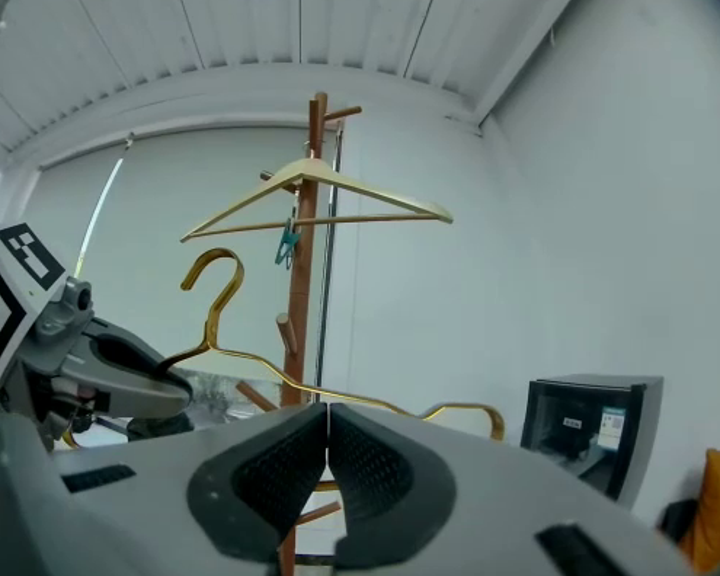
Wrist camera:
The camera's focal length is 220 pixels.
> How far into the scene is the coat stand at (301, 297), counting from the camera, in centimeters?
It's roughly 33.4 centimeters from the lens.
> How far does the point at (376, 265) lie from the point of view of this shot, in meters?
Estimated at 0.988 meters.
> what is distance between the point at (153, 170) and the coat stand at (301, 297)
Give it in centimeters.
Roughly 175.9 centimeters in a straight line.
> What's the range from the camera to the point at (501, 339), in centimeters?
Somewhere near 105.0 centimeters.
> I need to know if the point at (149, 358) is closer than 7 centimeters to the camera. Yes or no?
no
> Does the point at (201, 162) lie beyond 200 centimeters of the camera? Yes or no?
no
